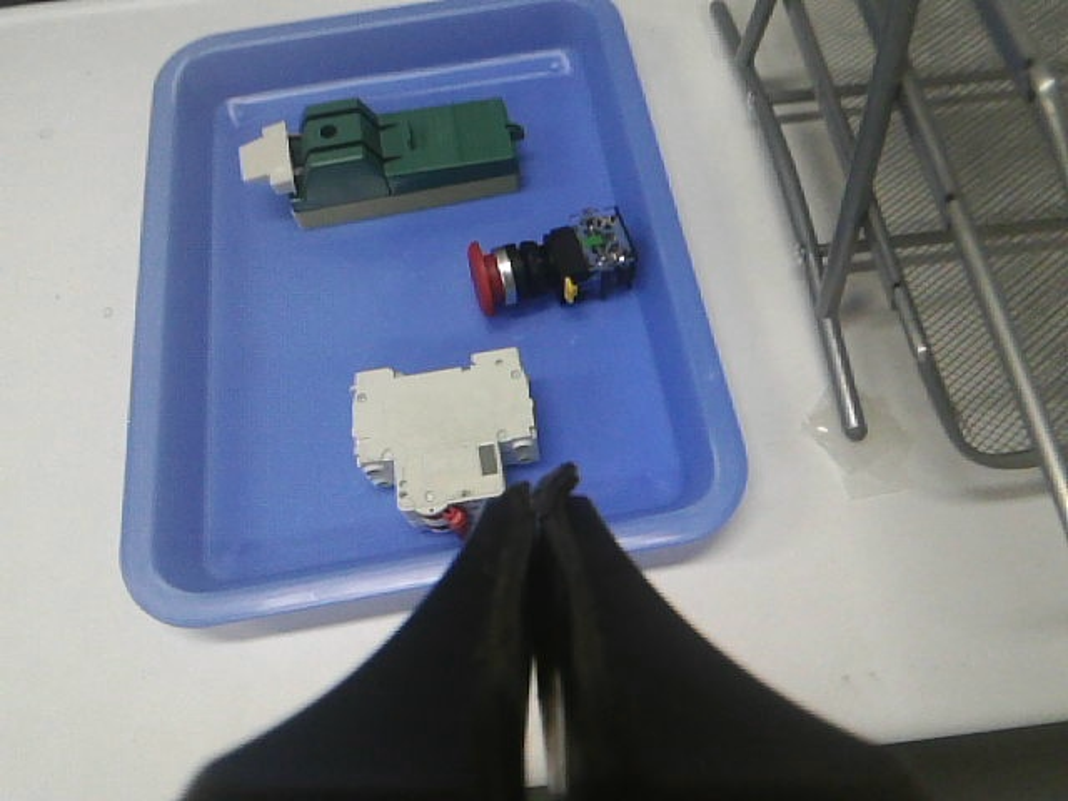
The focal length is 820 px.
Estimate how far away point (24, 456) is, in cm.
38.9
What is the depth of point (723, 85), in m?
0.463
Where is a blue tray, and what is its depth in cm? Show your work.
Pixel: (254, 518)
Opposite edges: (136, 343), (684, 249)
Span in the image = √((684 - 136)² + (343 - 249)²) = 556 px
Actual span ≈ 25.6 cm
Distance from the camera = focal length · actual span / span in the image = 820 · 25.6 / 556 = 37.8 cm
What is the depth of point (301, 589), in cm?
32.7
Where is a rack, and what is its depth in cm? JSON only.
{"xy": [955, 241], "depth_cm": 27.2}
